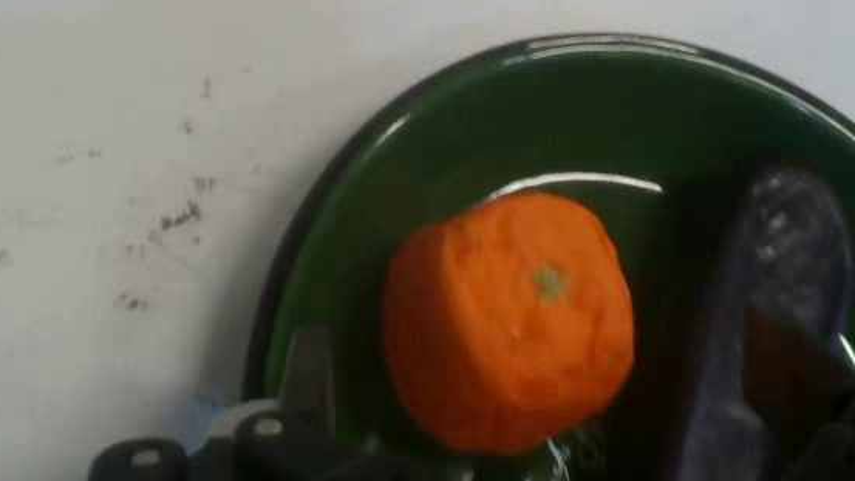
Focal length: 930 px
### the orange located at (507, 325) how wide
about 6.5 cm

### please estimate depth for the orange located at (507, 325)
about 22.2 cm

